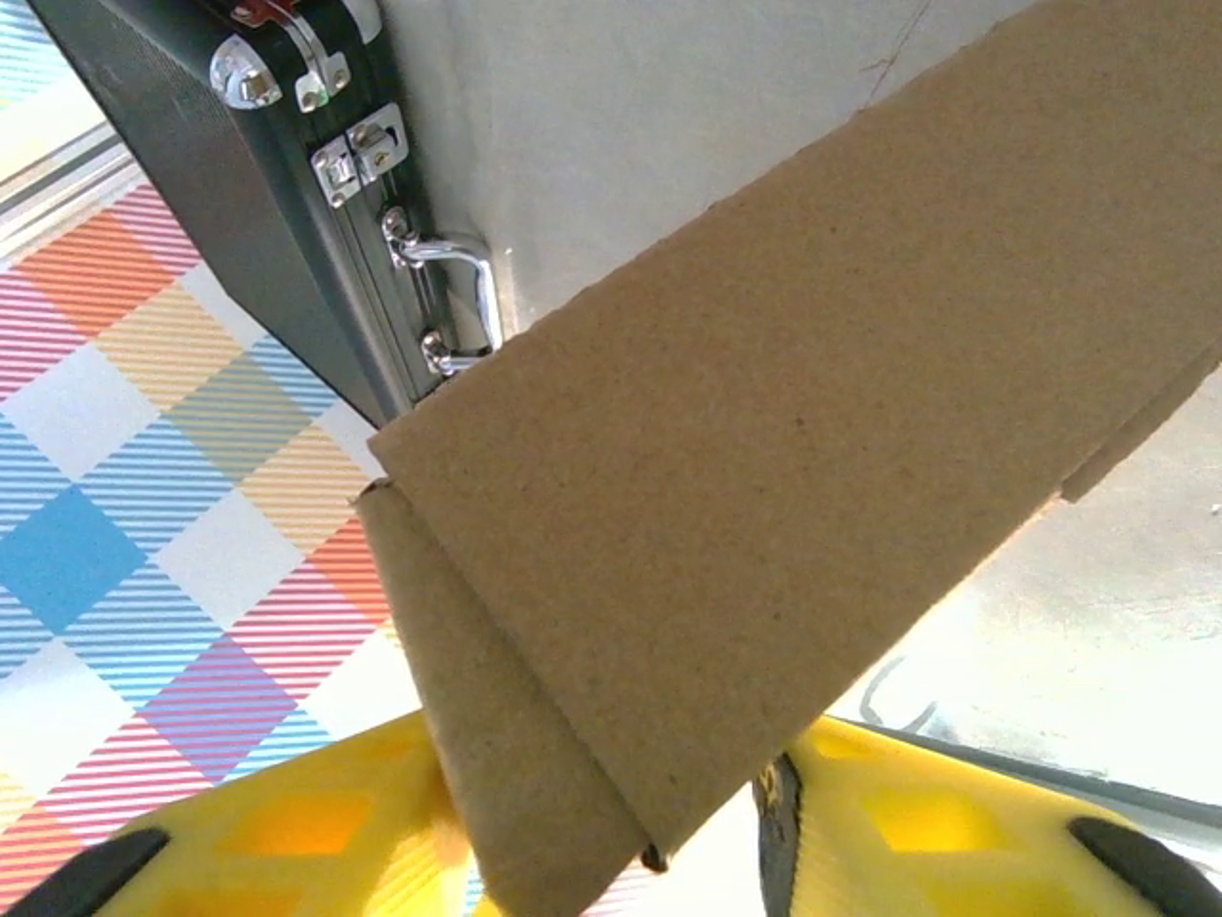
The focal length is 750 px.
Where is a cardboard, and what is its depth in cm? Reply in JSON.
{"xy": [655, 530], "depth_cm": 7.7}
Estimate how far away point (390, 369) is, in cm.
40.4
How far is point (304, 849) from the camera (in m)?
0.073
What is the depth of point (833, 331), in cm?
8.6
